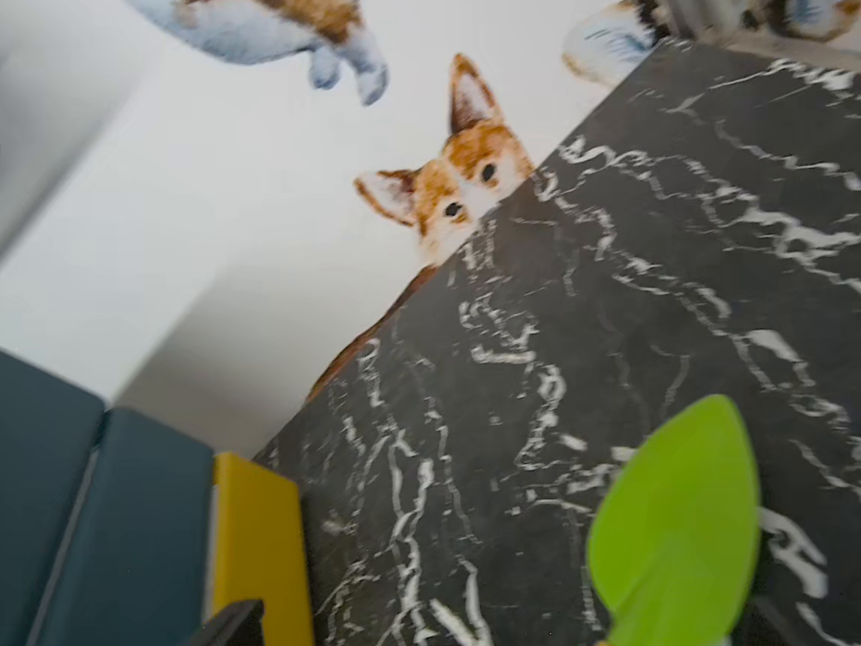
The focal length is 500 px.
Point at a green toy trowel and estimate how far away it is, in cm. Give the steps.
Pixel: (675, 526)
Edges: (592, 581), (731, 627)
Span in pixels = √((731 - 592)² + (627 - 581)²) = 146 px
Physical span ≈ 6.1 cm
Distance = focal length × physical span / span in pixels = 500 × 6.1 / 146 = 20.9 cm
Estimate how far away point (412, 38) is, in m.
0.414
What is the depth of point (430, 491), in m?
0.339
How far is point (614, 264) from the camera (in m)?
0.340
